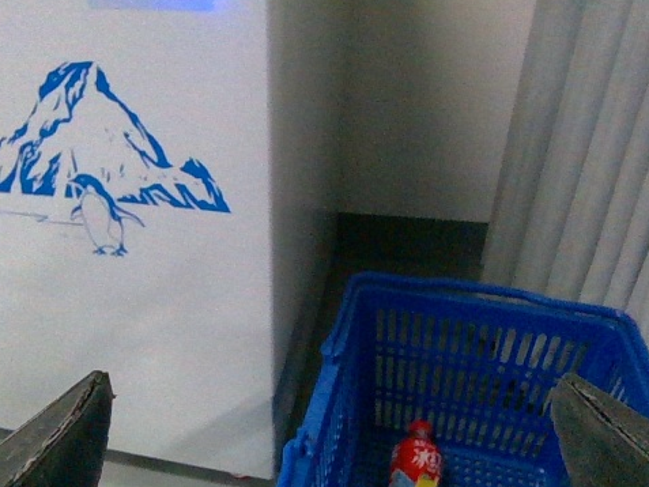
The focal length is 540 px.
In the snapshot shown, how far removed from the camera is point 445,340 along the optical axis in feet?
2.15

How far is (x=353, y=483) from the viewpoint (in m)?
0.64

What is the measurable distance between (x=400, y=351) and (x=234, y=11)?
17.28 inches

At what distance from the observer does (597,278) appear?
25.48 inches

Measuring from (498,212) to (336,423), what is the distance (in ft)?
2.21

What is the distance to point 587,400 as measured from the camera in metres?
0.09

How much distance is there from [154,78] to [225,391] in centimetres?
33.4

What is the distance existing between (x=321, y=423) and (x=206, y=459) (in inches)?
9.67

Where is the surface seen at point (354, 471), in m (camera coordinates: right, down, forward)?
(0.037, 0.280, 0.654)

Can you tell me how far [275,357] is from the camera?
0.58 metres

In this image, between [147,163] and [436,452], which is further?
[436,452]

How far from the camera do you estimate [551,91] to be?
859 millimetres

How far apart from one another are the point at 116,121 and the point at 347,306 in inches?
12.07

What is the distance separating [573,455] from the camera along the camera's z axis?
9.6 cm

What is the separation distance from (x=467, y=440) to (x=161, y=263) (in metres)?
0.47

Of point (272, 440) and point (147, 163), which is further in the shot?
point (272, 440)

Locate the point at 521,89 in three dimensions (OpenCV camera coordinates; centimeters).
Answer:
(34.2, -26.8, 98.4)

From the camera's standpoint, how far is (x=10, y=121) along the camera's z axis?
1.459 ft

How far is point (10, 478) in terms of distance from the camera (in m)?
0.07

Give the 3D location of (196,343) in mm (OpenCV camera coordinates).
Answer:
(-131, 102, 541)
